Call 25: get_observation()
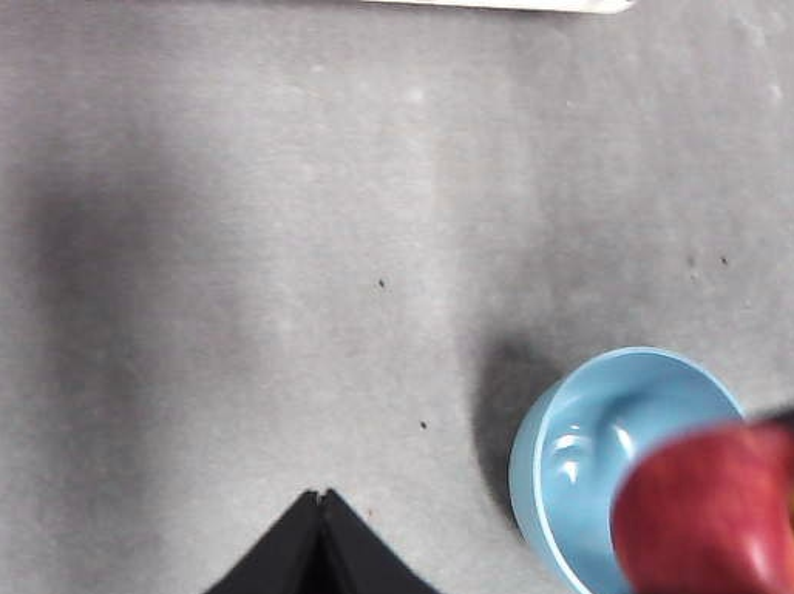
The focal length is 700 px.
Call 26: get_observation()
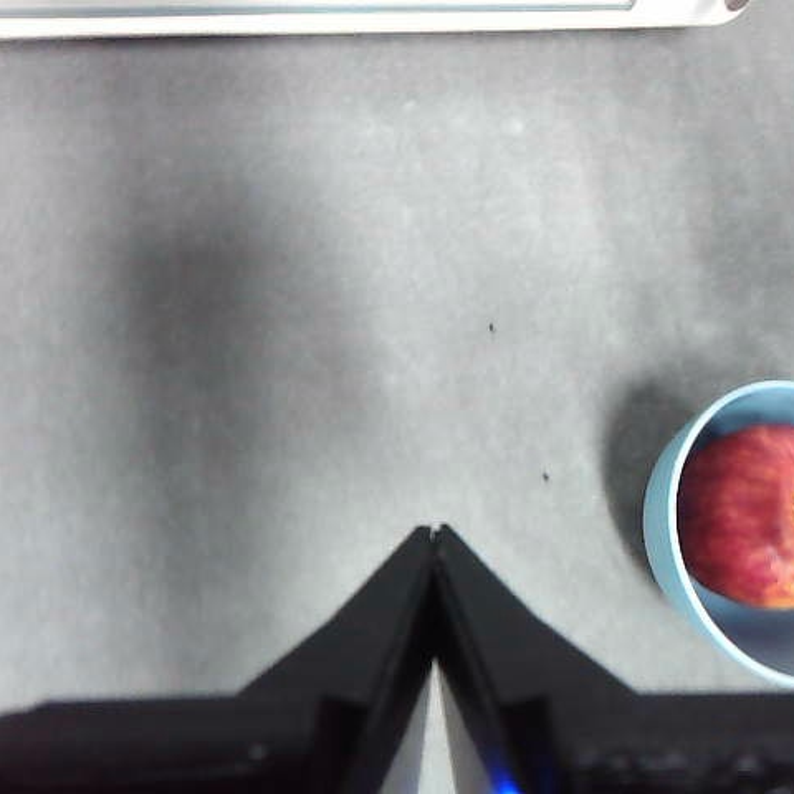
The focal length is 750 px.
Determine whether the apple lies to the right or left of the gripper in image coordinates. right
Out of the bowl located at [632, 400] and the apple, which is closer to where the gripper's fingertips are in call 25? the apple
